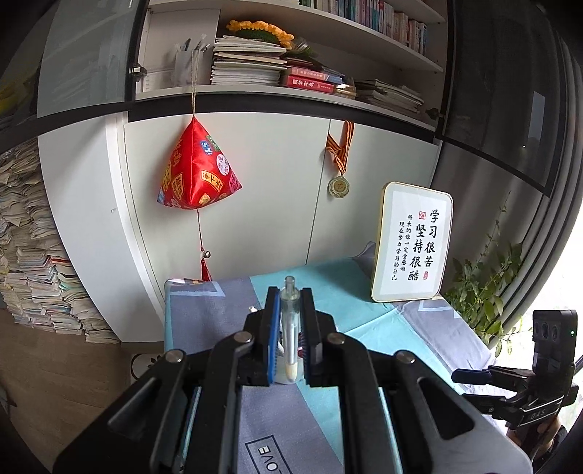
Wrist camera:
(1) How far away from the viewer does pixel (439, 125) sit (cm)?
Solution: Somewhere near 65.9 centimetres.
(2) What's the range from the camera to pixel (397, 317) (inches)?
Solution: I'd say 15.4 inches.
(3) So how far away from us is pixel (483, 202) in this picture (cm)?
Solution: Looks like 61.3 centimetres.
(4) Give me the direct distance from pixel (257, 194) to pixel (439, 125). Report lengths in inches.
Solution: approx 29.8 inches
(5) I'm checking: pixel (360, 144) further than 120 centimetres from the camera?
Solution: Nope.
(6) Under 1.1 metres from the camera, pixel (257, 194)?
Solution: Yep.
